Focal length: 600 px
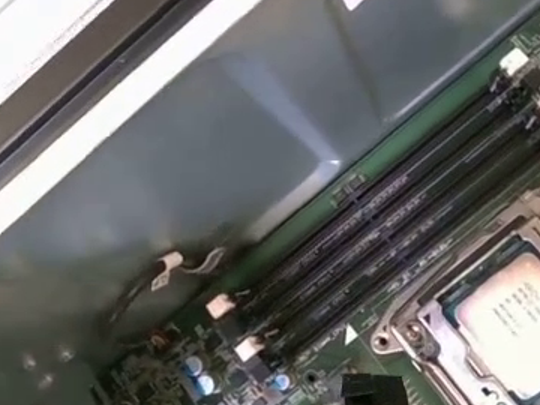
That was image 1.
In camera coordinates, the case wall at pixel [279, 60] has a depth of 14.4 cm.
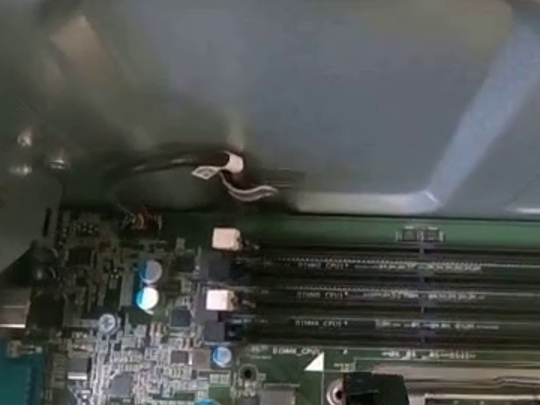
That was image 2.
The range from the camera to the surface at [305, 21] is 10.7 cm.
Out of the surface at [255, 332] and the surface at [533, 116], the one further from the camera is the surface at [255, 332].
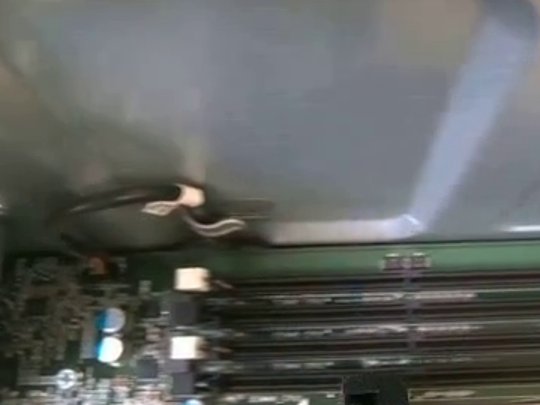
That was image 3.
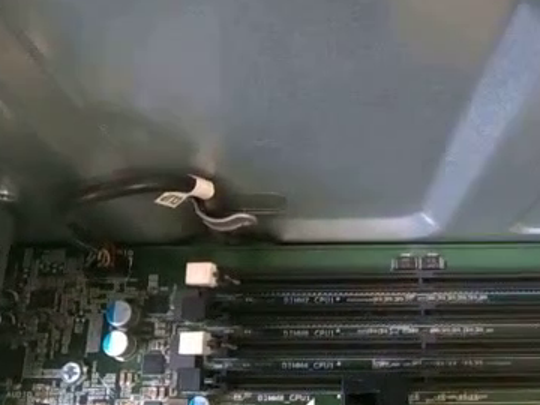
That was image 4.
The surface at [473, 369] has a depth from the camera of 17.7 cm.
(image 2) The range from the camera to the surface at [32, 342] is 21.0 cm.
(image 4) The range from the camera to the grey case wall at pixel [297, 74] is 10.6 cm.
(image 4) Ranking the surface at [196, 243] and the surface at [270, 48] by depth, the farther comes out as the surface at [196, 243].
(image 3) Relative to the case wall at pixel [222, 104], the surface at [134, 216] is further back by 5.6 cm.
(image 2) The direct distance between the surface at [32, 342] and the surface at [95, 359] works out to 2.2 cm.
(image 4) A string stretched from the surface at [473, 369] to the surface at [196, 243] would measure 9.7 cm.
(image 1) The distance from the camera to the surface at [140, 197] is 16.6 cm.
